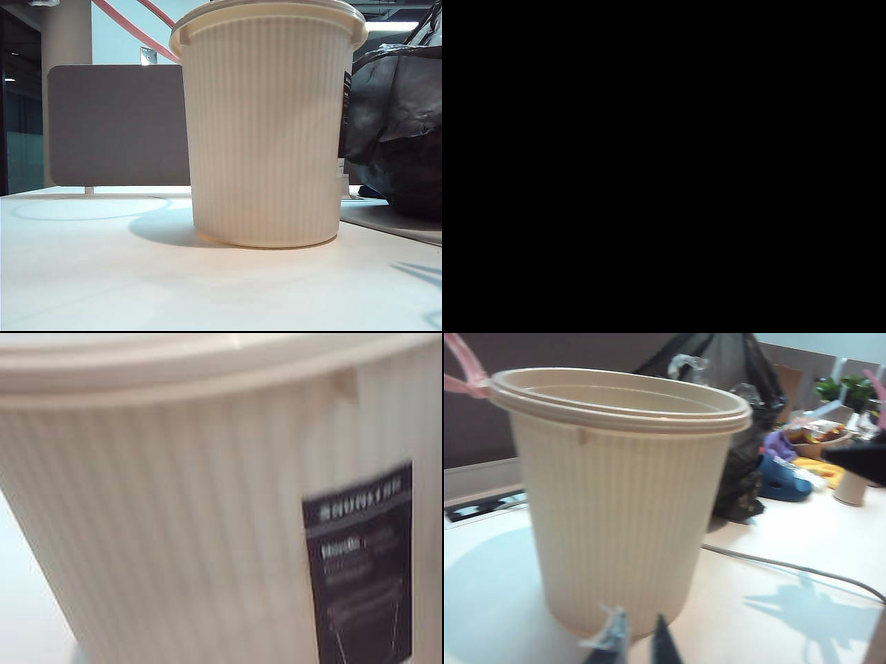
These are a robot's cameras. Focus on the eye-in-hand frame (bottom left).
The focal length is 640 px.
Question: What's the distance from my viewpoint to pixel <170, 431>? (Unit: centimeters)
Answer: 18.5 cm

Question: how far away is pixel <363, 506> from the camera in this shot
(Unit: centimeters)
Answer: 21.3 cm

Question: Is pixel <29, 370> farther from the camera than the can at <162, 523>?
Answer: No

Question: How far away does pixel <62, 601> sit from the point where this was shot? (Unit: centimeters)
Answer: 27.1 cm

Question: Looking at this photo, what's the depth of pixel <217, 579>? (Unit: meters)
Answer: 0.218 m

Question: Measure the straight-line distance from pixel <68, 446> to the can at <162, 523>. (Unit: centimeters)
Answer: 3.6 cm

